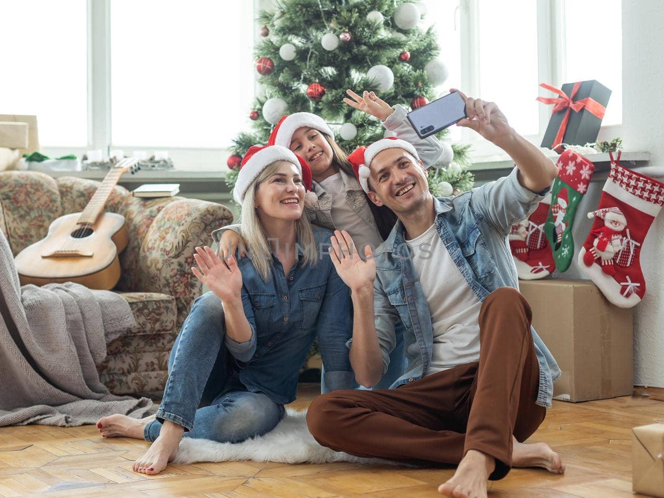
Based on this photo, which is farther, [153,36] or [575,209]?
[153,36]

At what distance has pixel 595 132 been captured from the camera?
2.84 meters

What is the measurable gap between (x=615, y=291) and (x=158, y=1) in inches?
110

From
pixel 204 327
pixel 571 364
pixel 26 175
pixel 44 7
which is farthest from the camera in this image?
pixel 44 7

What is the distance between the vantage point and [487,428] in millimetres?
1326

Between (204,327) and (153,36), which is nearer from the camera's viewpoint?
(204,327)

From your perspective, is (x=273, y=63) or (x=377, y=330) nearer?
(x=377, y=330)

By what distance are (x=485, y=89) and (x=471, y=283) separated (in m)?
2.23

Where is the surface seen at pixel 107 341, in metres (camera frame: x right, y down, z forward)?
(-0.73, 0.30, 2.43)

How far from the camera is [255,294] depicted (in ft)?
5.96

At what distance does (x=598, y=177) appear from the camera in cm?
272

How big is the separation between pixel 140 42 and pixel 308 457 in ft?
9.64

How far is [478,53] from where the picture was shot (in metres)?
3.69

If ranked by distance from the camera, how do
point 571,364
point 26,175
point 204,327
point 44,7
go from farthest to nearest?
point 44,7, point 26,175, point 571,364, point 204,327

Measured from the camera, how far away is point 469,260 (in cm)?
170

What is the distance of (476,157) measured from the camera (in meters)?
3.60

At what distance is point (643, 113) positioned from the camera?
2624 mm

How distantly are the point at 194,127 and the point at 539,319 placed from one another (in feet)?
7.39

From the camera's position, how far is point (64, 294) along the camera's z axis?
237 centimetres

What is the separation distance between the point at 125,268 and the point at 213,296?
123 cm

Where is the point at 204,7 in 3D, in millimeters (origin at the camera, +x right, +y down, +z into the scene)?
(-694, -1311, 4094)

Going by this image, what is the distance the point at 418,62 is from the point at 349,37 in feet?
1.09

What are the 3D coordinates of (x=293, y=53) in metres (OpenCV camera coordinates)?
(-0.15, -0.77, 2.97)
